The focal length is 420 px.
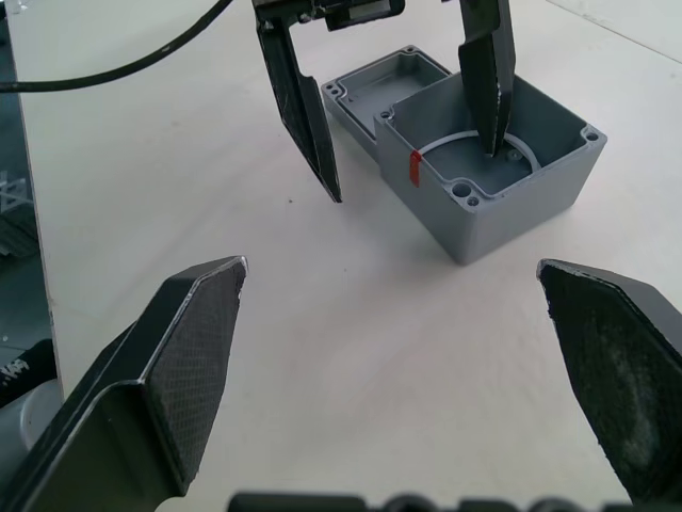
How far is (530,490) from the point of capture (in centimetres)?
14.8

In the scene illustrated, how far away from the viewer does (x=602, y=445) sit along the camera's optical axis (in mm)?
77

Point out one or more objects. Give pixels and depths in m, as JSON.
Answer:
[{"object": "flat grey lid", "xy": [386, 76], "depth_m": 0.286}]

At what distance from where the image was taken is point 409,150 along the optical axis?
18.9 centimetres

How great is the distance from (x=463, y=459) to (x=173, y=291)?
0.430 feet

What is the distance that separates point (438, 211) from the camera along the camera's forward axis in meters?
0.192

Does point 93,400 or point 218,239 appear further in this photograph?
point 218,239

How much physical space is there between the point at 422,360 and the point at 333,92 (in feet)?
0.602

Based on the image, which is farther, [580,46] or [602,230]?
[580,46]

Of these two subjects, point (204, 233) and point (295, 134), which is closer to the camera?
point (295, 134)

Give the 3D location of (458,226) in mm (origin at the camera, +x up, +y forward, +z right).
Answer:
(13, 182, 51)

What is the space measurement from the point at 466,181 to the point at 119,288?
0.187 meters

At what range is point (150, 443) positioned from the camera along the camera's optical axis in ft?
0.208

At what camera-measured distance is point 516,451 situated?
0.510 feet

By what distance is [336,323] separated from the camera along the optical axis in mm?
195

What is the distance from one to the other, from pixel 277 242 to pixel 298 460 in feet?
0.354

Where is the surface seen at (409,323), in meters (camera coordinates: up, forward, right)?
(-0.030, 0.190, 0.031)

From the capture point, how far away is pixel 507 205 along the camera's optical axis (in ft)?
0.574
